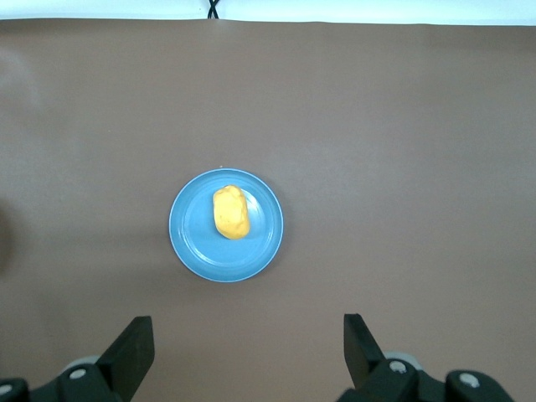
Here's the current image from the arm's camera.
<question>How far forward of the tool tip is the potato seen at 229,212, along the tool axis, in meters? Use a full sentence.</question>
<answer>The fingertips would draw level with the potato seen at 229,212 after a forward move of 0.375m.</answer>
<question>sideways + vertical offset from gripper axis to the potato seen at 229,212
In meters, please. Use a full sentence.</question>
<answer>Aligning the claw with the potato seen at 229,212 in the gripper frame takes 0.052m to the left and 0.000m up.</answer>
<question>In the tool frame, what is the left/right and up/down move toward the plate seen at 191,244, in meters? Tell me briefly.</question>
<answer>Move 0.124m to the left and 0.061m down.</answer>
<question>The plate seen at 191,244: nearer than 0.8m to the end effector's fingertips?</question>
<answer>Yes.</answer>
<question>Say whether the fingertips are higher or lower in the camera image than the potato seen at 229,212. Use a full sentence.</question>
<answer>The fingertips are lower in the camera image.</answer>
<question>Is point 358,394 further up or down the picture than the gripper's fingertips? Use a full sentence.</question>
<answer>Point 358,394 is further down in the picture.</answer>
